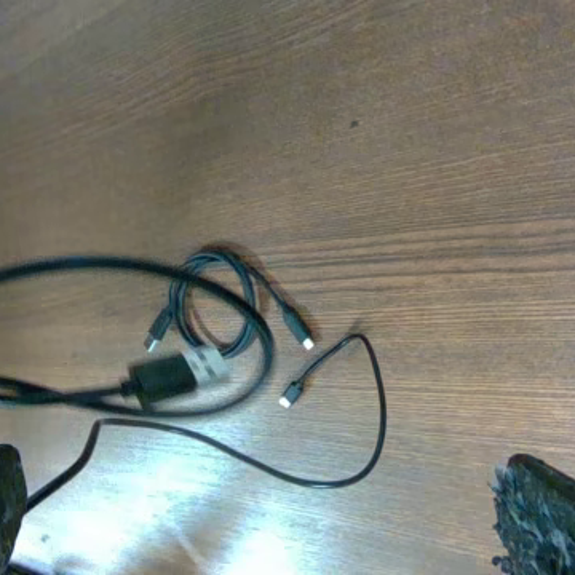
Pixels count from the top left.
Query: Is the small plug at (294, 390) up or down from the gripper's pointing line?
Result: down
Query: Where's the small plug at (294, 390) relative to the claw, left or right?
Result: right
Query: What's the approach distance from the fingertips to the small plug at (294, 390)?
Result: about 0.251 m
